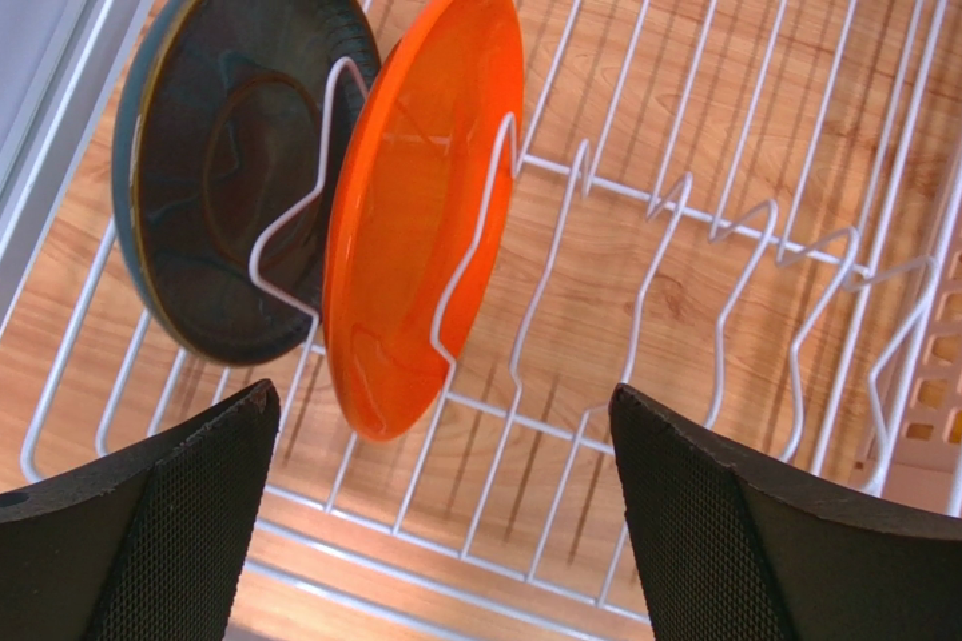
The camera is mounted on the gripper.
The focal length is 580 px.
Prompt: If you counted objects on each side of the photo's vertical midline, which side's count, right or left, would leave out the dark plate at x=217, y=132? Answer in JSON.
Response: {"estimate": "right"}

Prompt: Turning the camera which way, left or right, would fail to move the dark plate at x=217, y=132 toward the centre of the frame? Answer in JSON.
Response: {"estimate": "right"}

